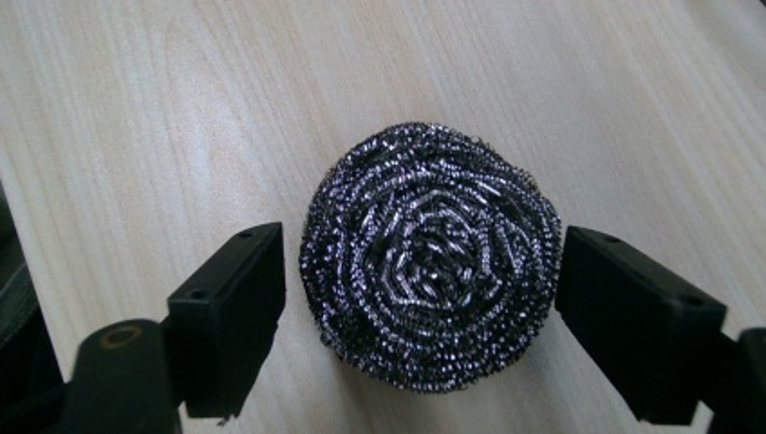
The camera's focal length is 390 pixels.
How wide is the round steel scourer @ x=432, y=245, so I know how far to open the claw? Around 2.3 in across.
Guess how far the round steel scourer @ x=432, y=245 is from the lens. Depth: 3.2 in.
